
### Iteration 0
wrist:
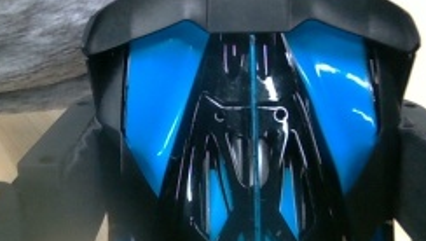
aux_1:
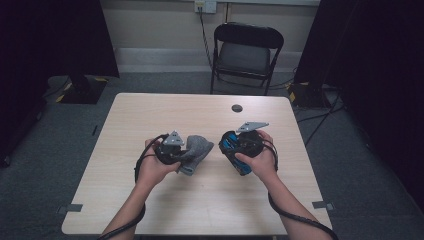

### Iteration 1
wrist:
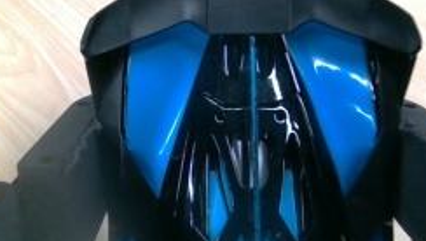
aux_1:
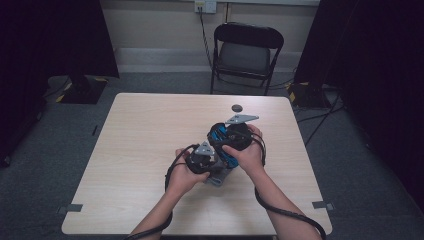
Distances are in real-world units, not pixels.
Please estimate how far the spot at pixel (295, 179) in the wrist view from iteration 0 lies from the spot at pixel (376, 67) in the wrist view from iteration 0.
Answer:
2.7 cm or so.
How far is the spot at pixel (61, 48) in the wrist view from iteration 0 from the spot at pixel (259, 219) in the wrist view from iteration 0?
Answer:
My estimate is 10.4 cm.

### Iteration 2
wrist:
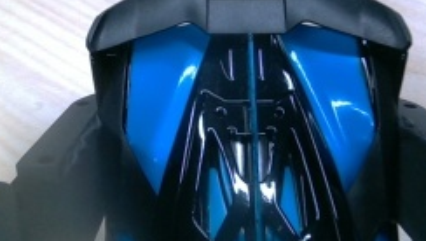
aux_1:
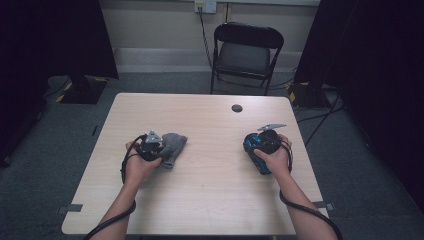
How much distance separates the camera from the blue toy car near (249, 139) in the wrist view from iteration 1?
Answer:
Estimated at 7.9 cm.
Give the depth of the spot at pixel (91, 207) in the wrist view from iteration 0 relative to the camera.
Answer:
7.6 cm.
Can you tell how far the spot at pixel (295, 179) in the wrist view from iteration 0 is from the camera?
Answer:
The camera is 7.5 cm from the spot at pixel (295, 179) in the wrist view from iteration 0.
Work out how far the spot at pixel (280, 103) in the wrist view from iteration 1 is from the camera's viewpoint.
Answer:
Around 7.7 cm.
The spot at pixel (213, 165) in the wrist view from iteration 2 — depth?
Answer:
That's 7.6 cm.
